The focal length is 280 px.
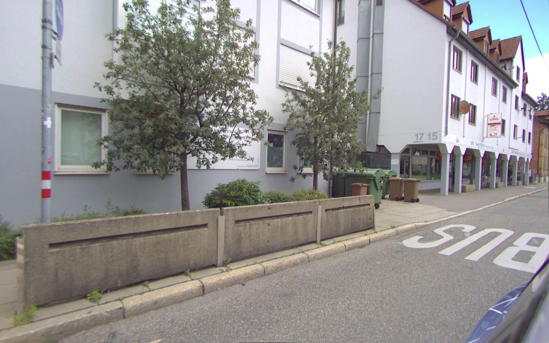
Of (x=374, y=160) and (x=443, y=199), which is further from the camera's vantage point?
(x=374, y=160)

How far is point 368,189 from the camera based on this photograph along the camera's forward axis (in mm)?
9957

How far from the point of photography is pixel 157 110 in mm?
5750

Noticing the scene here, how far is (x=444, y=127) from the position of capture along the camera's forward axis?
52.1 feet

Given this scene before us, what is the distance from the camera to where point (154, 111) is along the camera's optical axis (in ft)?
21.1

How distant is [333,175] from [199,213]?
5092 millimetres

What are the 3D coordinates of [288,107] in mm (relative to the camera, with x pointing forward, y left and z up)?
(9665, -611, 2008)

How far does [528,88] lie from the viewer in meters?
33.6

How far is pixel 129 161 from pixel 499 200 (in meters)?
17.4

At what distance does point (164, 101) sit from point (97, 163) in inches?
66.3

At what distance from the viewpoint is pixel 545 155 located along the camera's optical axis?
134 feet

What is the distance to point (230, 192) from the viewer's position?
20.3ft

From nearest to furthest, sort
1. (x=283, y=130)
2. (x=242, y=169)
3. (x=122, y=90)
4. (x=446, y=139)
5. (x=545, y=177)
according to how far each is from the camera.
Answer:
(x=122, y=90) < (x=242, y=169) < (x=283, y=130) < (x=446, y=139) < (x=545, y=177)

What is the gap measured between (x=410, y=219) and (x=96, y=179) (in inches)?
316

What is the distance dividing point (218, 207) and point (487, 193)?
59.8 feet

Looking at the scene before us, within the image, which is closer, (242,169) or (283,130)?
(242,169)

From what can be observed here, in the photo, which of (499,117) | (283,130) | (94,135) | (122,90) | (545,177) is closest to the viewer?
(122,90)

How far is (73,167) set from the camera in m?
5.96

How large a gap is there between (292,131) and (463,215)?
257 inches

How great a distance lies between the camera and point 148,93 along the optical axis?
20.0 feet

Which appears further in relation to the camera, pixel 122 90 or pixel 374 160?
pixel 374 160

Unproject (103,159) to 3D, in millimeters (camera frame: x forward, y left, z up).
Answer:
(5513, 3257, 158)

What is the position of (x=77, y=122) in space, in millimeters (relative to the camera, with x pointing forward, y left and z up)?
(6223, 4241, 960)
